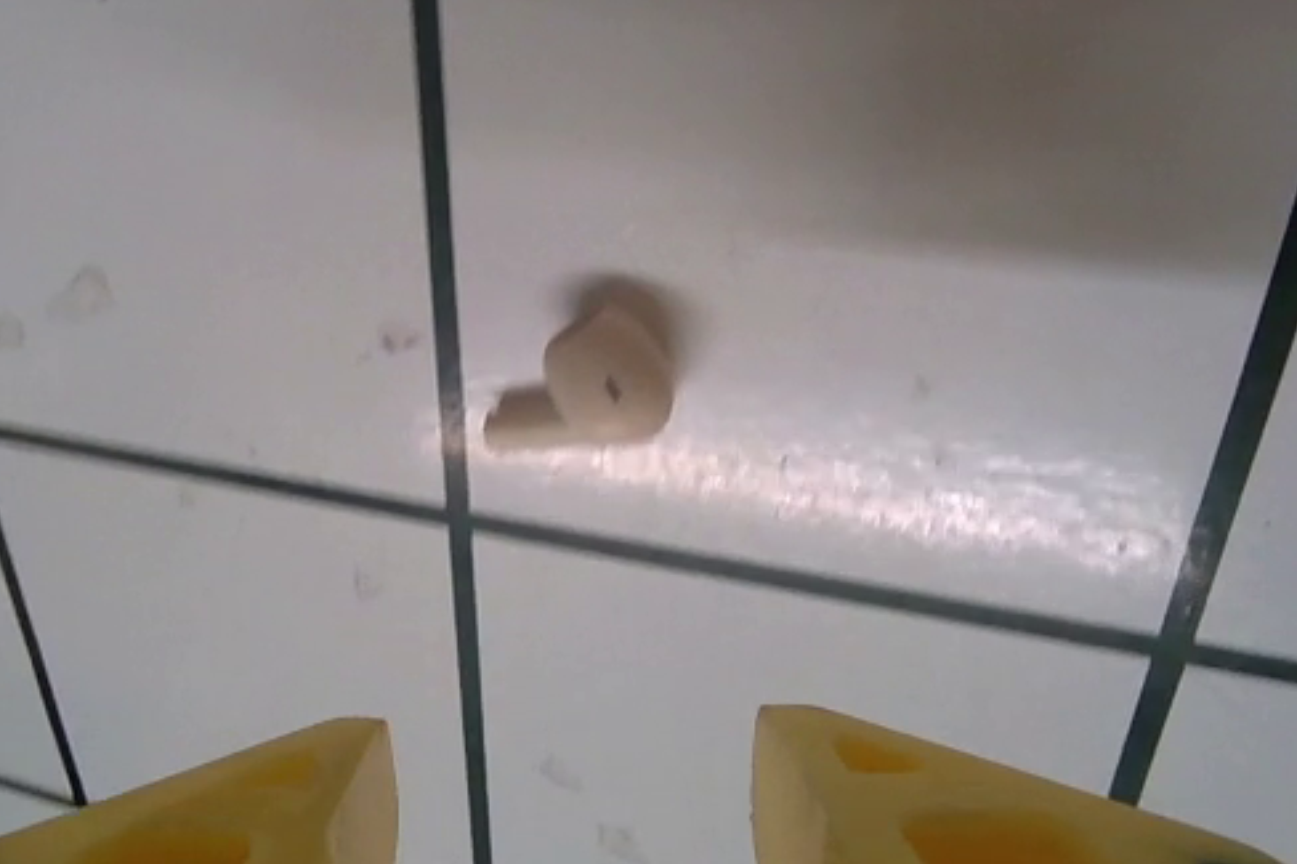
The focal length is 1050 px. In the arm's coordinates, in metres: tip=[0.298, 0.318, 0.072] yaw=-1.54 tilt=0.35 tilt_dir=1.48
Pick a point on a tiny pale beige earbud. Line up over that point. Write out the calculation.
Tiny pale beige earbud: pixel (604, 394)
Where the gripper would land: (714, 460)
Gap right in the image ≈ -0.015 m
Gap up in the image ≈ 0.008 m
Image right, in the arm's axes = (cos(yaw), sin(yaw)) = (cos(-1.54), sin(-1.54)) = (0.031, -1.000)
Image up, in the arm's axes = (-sin(yaw), cos(yaw)) = (1.000, 0.031)
Move = gap right * image right + gap up * image up = -0.015 * (0.031, -1.000) + 0.008 * (1.000, 0.031) = (0.008, 0.015) m
Target = tip + move = (0.298, 0.318) + (0.008, 0.015) = (0.306, 0.333) m
Distance to move = sqrt(0.008^2 + 0.015^2) = 0.017 m
Already lined up (within 0.02 m)? 0.017 < 0.02, so yes
